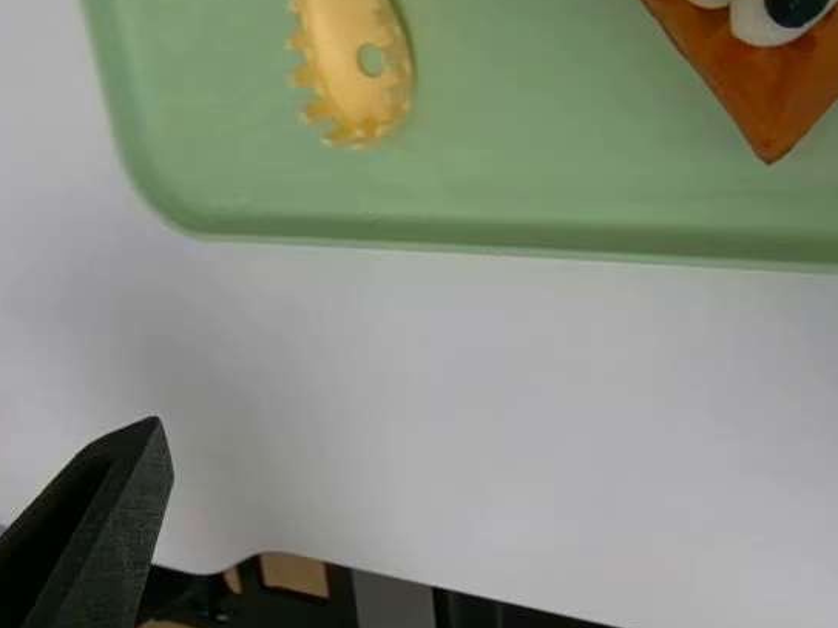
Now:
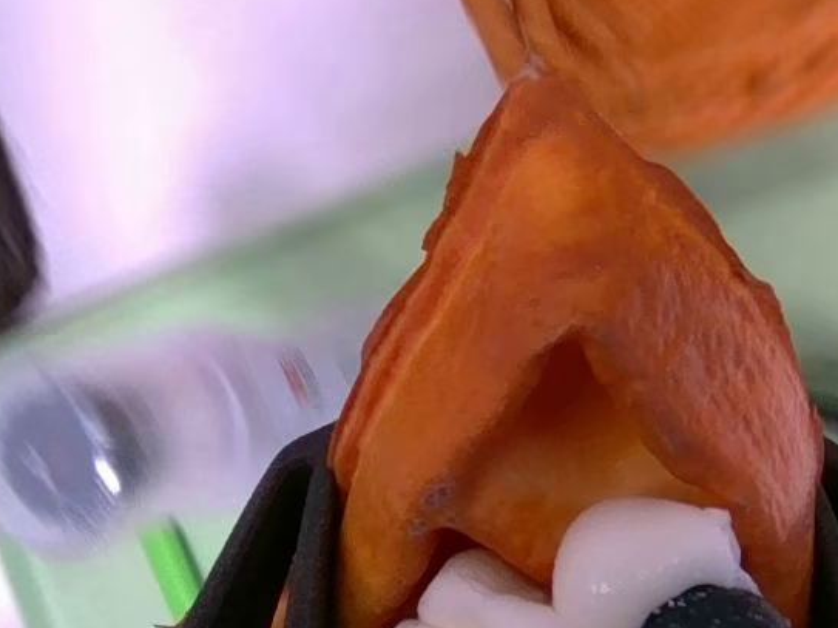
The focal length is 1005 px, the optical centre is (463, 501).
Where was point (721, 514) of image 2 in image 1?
moved
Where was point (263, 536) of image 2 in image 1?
on the gripper
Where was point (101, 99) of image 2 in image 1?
out of view
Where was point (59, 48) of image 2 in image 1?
out of view
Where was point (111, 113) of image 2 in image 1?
out of view
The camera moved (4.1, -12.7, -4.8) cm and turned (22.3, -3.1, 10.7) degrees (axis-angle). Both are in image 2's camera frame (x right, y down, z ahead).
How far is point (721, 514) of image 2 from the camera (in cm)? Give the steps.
Match in image 1: it moved, so can't triangulate
Depth by eye: about 9.5 cm
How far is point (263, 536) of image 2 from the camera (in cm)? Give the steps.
Match in image 1: it moves with the camera, so can't triangulate
Depth by eye: about 11.3 cm
